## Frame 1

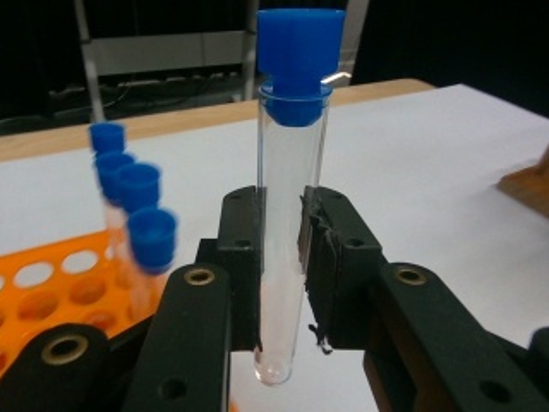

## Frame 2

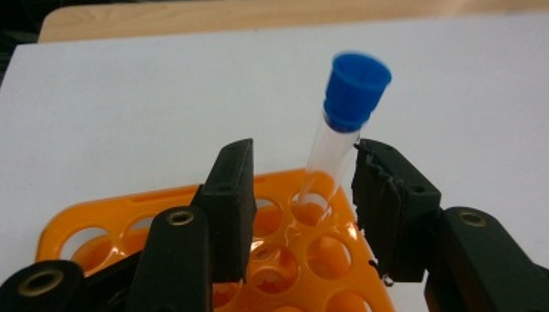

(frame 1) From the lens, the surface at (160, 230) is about 116 millimetres away.
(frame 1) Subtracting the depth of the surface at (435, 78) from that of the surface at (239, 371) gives -1083 millimetres.
